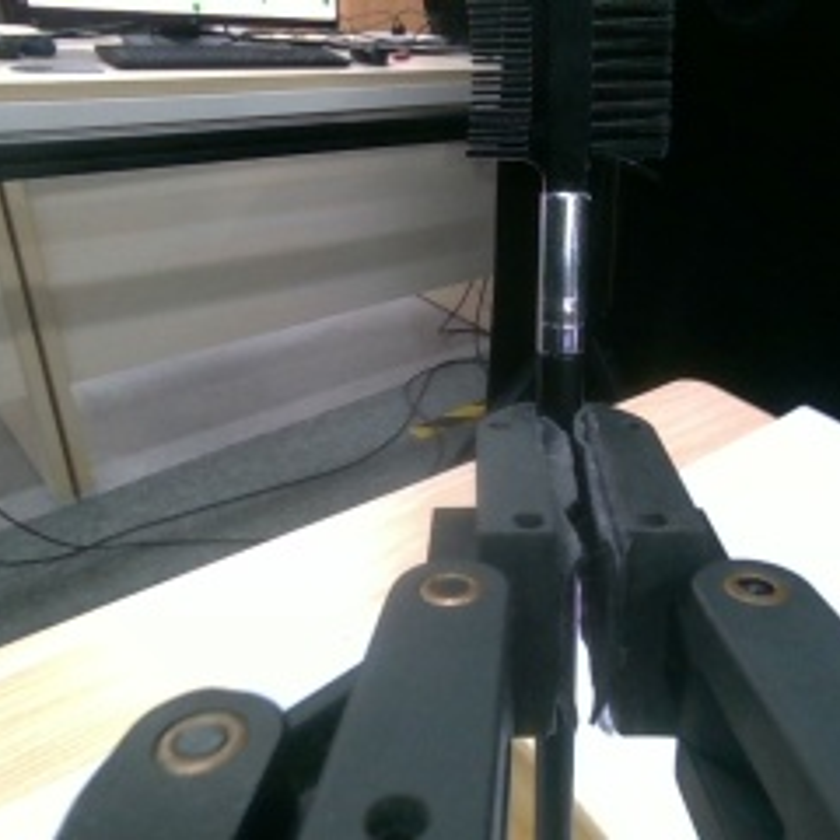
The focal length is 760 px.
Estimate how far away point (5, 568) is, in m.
1.285
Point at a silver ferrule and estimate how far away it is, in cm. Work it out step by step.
Location: (561, 204)
Edge pixels: (561, 355), (565, 194)
Span in pixels = √((565 − 561)² + (355 − 194)²) = 161 px
Real span ≈ 2.3 cm
Depth = focal length × real span ÷ span in pixels = 760 × 2.3 ÷ 161 = 10.9 cm
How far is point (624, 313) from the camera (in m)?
1.453
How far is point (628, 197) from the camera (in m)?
1.361
